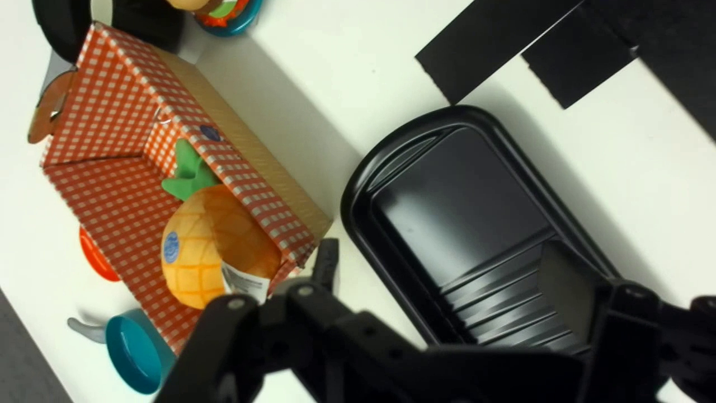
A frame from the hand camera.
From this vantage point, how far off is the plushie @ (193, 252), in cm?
27.6cm.
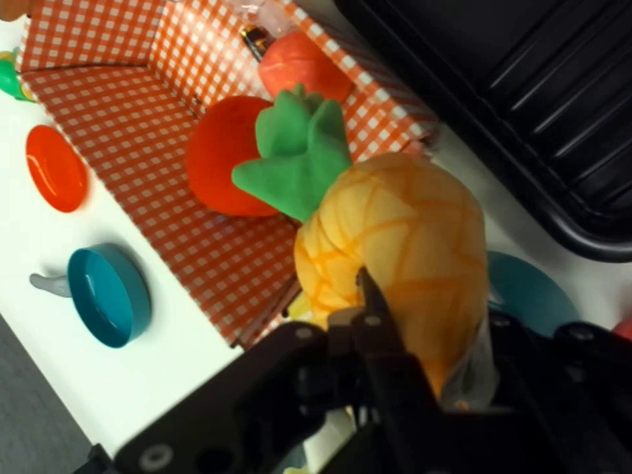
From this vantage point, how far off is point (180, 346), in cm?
50.4cm.
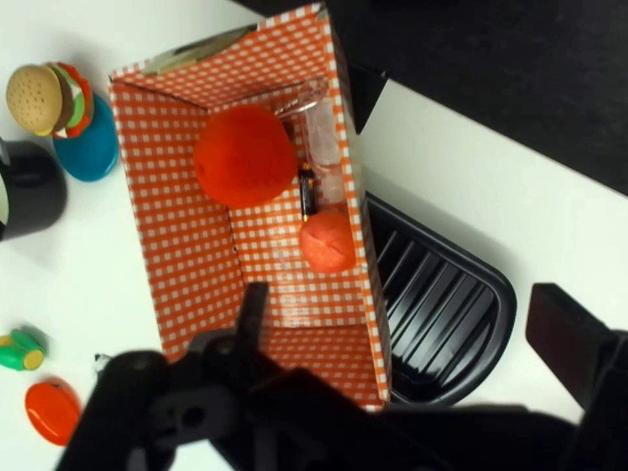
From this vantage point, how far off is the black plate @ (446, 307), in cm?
42.6cm.
